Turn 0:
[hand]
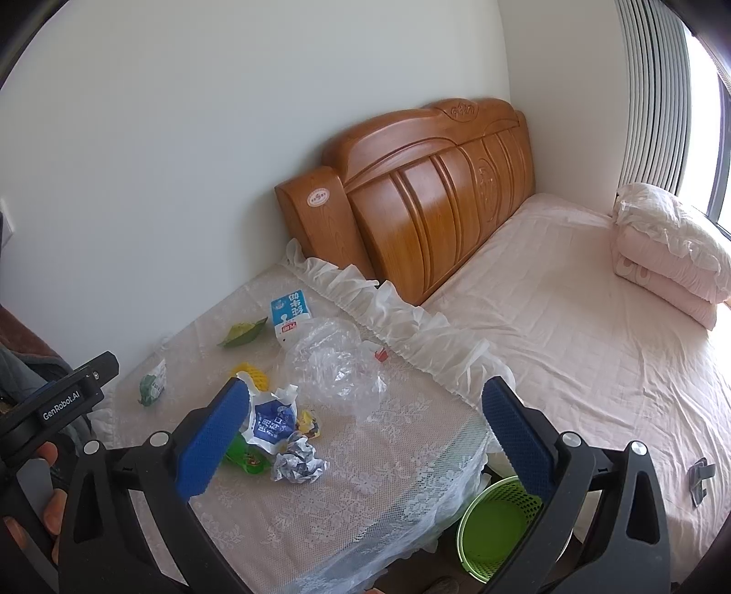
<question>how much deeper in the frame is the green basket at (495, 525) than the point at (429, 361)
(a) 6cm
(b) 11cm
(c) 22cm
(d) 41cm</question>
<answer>(b)</answer>
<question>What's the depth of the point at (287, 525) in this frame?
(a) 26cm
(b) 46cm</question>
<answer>(a)</answer>
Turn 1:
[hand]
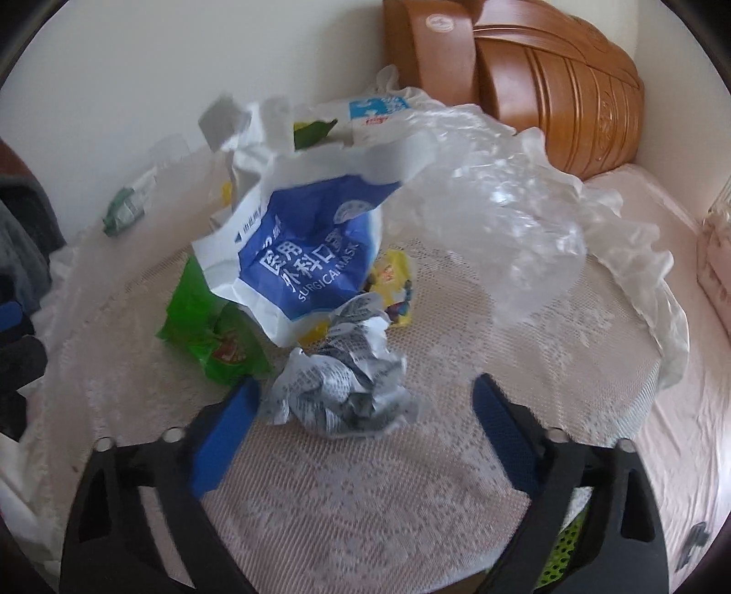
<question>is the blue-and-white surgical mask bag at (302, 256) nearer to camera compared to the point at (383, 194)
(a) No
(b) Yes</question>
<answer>(a)</answer>
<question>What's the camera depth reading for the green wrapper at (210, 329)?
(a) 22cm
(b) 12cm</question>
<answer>(b)</answer>
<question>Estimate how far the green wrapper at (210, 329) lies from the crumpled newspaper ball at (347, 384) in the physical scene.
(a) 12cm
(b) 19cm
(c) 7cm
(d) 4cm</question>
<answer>(c)</answer>
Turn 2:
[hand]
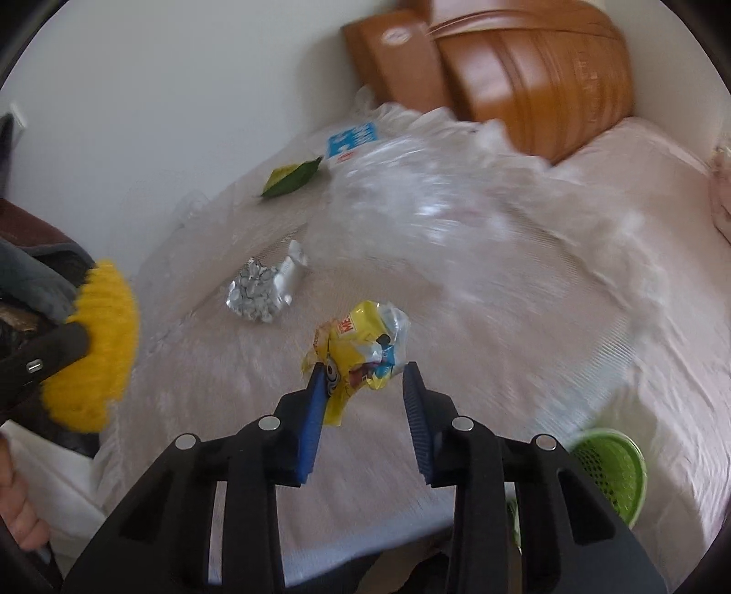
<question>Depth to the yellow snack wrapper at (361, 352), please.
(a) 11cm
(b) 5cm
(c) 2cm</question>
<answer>(a)</answer>
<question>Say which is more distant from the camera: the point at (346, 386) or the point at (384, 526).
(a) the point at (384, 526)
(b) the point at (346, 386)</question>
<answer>(a)</answer>
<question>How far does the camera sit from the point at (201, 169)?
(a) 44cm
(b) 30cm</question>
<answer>(a)</answer>
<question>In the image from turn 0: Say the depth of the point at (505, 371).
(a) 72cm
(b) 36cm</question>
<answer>(b)</answer>
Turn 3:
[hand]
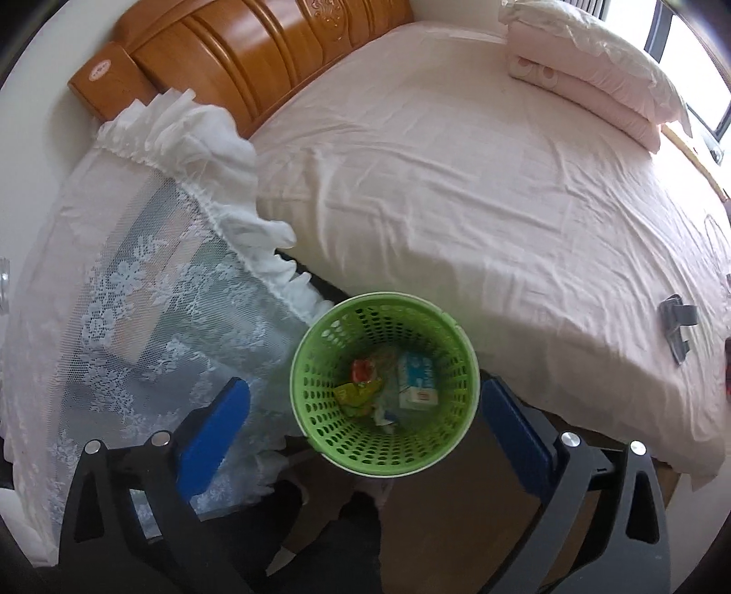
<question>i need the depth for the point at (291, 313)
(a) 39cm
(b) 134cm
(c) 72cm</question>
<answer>(a)</answer>
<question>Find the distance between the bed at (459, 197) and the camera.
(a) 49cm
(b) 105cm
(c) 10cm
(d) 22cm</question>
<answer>(a)</answer>
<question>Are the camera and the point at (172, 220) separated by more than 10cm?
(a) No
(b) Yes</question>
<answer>(b)</answer>
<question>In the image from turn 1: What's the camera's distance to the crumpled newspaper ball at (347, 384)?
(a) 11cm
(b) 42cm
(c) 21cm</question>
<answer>(a)</answer>
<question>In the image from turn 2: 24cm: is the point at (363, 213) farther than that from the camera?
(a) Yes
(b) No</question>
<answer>(b)</answer>
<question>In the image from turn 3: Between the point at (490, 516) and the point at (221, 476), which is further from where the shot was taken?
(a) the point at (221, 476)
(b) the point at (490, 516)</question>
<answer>(b)</answer>
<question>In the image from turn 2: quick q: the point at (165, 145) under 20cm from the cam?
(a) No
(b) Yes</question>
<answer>(a)</answer>
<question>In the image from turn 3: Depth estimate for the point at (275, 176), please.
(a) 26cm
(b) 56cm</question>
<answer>(b)</answer>
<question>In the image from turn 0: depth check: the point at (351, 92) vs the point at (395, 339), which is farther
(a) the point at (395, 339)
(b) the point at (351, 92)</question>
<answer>(b)</answer>
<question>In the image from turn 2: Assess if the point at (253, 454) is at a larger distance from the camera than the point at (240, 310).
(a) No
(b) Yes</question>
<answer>(a)</answer>
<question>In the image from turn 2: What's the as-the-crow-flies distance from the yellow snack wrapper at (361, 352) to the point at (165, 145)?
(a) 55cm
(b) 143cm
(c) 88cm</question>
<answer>(a)</answer>
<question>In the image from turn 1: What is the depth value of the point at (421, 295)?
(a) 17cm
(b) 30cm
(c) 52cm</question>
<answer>(a)</answer>
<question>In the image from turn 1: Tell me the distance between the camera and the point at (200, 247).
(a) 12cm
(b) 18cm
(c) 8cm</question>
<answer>(c)</answer>
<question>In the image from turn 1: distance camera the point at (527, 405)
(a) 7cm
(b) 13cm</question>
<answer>(b)</answer>
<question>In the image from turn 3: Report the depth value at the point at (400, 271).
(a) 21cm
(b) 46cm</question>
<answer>(b)</answer>
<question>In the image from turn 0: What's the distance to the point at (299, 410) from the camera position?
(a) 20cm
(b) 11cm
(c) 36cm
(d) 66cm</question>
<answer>(c)</answer>
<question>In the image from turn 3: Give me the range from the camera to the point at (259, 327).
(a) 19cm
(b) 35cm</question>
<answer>(b)</answer>
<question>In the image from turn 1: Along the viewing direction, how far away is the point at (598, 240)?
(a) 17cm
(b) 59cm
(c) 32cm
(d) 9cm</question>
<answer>(a)</answer>
